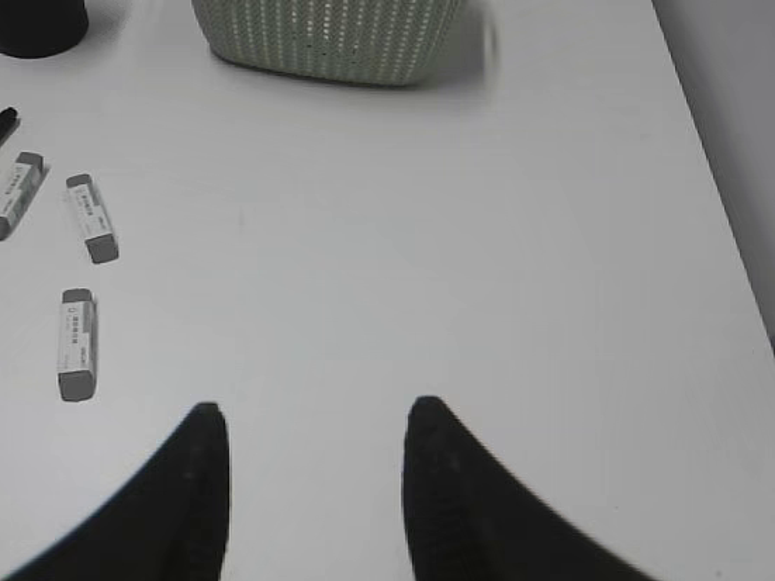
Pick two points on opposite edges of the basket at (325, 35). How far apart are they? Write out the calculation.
Real span: about 16.6 cm
Edge pixels: (208, 43), (450, 43)
Span in pixels = 450 - 208 = 242 px
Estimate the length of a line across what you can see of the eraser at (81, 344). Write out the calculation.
Real span: about 1.9 cm
Edge pixels: (58, 344), (96, 345)
Span in pixels = sqrt((96 - 58)^2 + (345 - 344)^2) = 38 px
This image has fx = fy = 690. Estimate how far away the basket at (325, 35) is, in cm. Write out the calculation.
Depth = focal length * real span / span in pixels = 690 * 16.6 / 242 = 47.3 cm
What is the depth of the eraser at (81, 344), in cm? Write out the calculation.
Depth = focal length * real span / span in pixels = 690 * 1.9 / 38 = 34.5 cm
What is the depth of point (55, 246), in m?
0.397
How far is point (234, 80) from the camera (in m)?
0.485
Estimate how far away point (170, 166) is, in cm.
43.7
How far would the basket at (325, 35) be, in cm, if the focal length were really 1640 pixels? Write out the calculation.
Depth = focal length * real span / span in pixels = 1640 * 16.6 / 242 = 112.5 cm
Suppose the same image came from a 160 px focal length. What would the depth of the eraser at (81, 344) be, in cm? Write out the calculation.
Depth = focal length * real span / span in pixels = 160 * 1.9 / 38 = 8.0 cm
